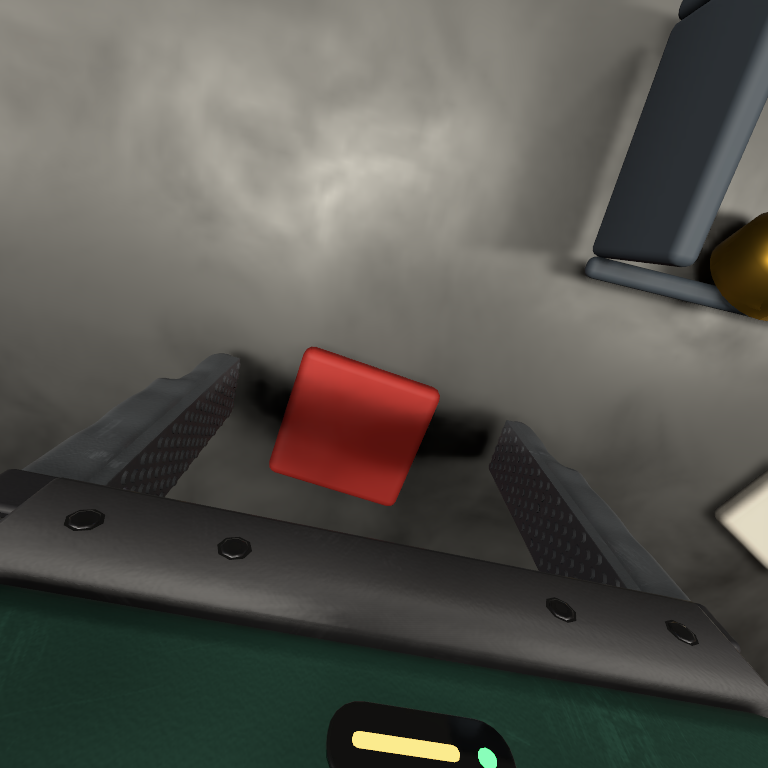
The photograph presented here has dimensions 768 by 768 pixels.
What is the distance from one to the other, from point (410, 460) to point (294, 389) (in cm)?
5.9

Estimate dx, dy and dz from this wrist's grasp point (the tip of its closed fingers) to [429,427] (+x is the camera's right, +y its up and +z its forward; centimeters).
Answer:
(2.6, -0.6, 1.6)

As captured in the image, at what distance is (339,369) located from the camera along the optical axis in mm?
181

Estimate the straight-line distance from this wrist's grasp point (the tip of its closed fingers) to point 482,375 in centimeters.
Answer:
5.2

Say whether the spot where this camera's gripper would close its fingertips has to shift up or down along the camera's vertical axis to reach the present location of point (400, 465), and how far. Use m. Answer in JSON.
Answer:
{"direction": "down", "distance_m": 0.022}

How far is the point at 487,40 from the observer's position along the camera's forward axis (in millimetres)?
154

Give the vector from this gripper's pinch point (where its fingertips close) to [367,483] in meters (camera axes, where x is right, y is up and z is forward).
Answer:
(-0.002, -0.031, 0.013)

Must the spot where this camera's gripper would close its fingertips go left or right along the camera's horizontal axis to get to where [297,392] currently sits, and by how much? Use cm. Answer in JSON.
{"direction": "left", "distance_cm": 3.0}

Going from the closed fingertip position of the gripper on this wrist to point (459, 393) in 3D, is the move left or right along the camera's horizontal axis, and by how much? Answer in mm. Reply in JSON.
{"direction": "right", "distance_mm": 39}

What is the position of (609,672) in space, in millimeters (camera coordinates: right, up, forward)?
(30, -39, 60)

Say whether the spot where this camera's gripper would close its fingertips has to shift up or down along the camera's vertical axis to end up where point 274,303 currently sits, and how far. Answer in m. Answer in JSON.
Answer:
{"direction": "up", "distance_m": 0.046}

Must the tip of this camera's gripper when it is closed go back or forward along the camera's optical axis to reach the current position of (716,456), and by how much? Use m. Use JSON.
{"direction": "forward", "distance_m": 0.023}

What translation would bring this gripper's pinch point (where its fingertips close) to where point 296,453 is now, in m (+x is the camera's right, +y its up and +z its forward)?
(-0.032, -0.017, 0.008)

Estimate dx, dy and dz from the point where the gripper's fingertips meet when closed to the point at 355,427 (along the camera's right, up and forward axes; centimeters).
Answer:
(-0.6, -0.5, 0.4)

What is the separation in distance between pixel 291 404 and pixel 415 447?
0.056 m

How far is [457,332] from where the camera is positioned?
0.614 feet

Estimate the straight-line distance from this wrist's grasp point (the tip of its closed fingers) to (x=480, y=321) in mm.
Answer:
60

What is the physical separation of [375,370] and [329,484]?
5.6 centimetres

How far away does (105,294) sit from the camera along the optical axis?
179 mm

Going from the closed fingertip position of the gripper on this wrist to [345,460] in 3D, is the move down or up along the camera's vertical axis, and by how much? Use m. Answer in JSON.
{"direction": "down", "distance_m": 0.020}
